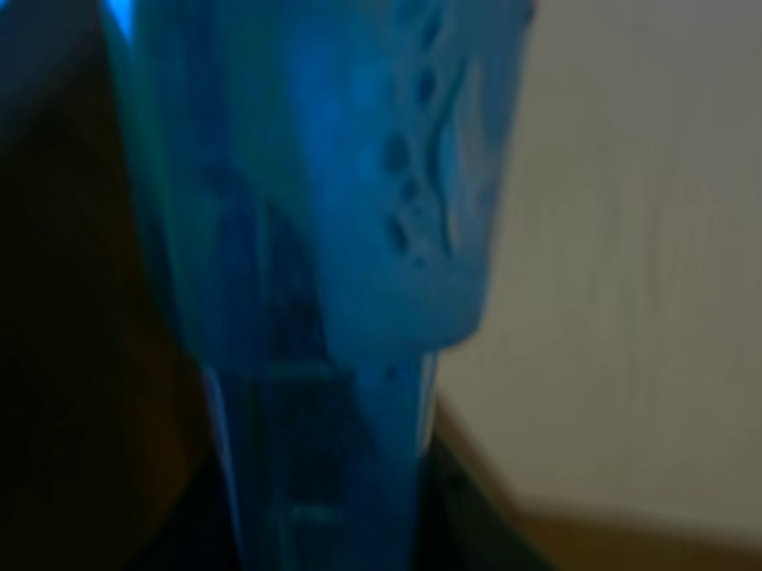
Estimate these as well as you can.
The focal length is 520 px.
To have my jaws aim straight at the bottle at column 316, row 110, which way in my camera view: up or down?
Up.
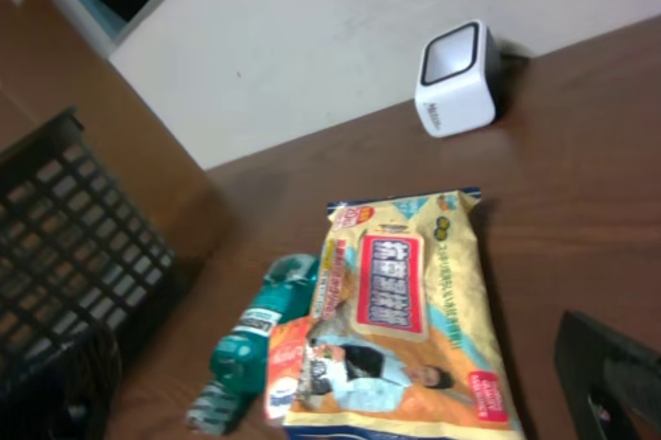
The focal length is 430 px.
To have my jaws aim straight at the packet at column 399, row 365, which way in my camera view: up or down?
Down.
